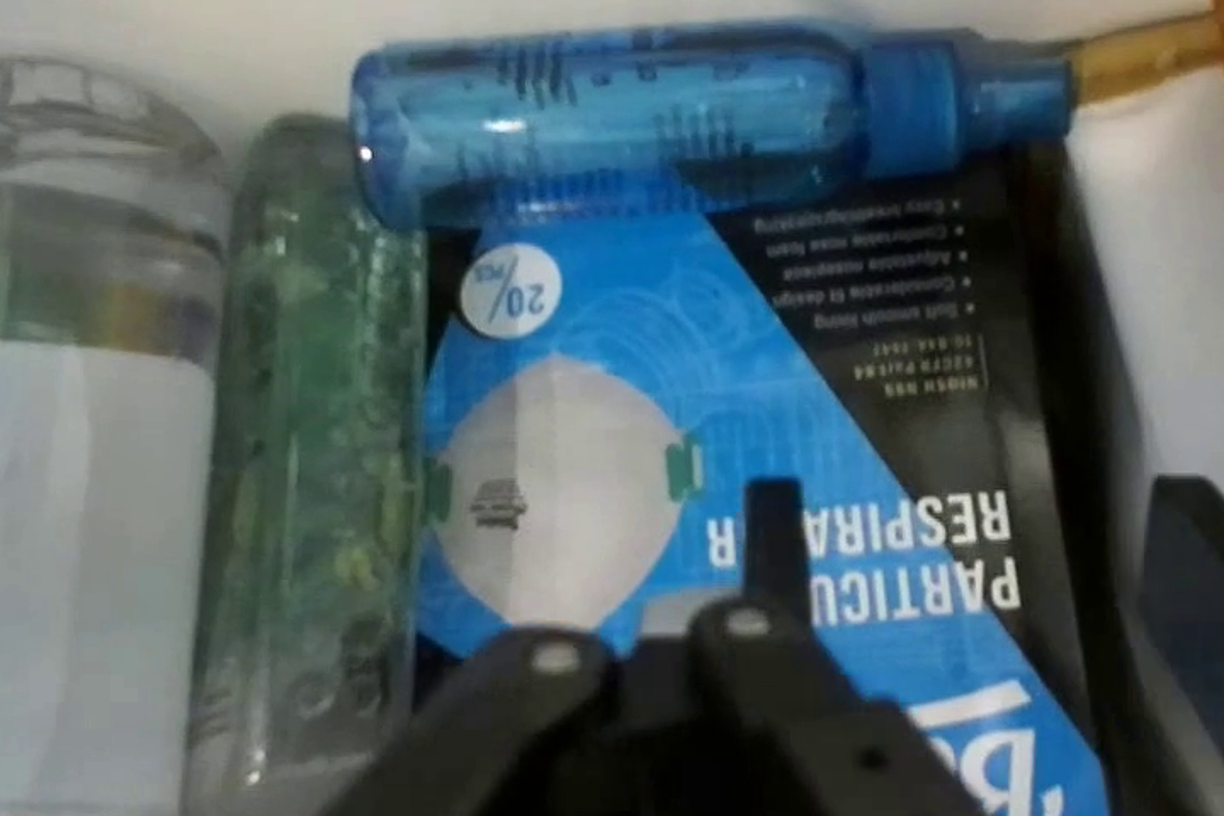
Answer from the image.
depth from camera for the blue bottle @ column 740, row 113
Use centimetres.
20.9

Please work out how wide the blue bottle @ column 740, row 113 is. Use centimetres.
3.1

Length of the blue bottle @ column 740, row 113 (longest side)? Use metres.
0.121

